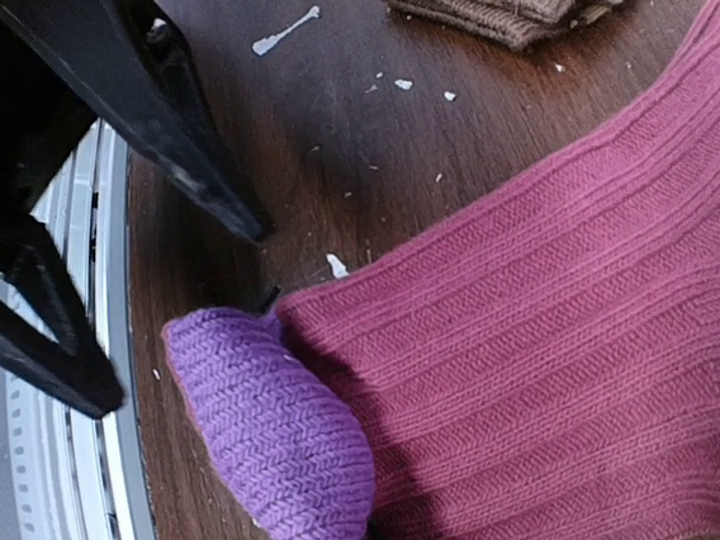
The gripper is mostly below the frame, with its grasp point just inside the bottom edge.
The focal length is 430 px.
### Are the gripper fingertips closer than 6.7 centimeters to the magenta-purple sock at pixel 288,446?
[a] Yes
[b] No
[a] Yes

